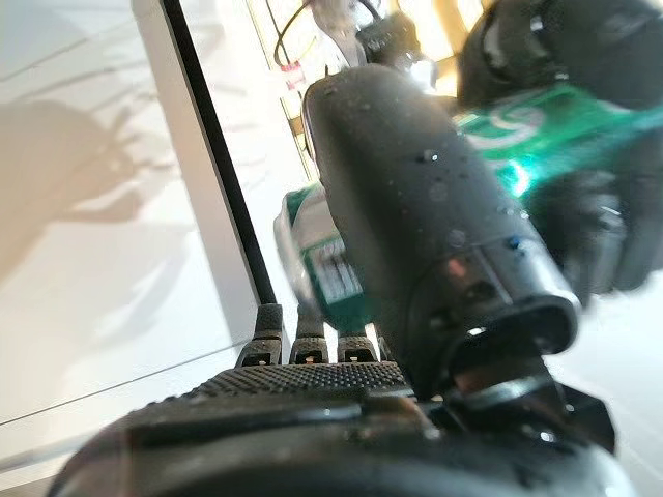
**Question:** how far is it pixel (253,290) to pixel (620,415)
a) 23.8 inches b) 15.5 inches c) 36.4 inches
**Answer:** b

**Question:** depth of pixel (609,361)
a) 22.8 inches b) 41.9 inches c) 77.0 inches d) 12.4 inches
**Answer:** d

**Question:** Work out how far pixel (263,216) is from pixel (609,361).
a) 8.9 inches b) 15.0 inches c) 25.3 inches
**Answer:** b

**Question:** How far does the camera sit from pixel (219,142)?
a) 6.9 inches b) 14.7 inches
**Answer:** b

